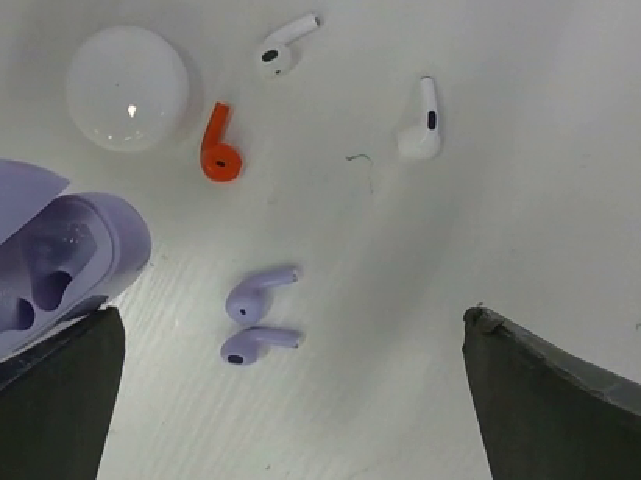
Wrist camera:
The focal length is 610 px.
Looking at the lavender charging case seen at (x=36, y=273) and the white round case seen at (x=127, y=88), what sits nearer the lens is the lavender charging case.
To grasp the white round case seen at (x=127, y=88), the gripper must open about 48 mm.
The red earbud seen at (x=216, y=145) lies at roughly 246 mm from the camera.
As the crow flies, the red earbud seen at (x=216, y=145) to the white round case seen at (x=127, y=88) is 40 mm.
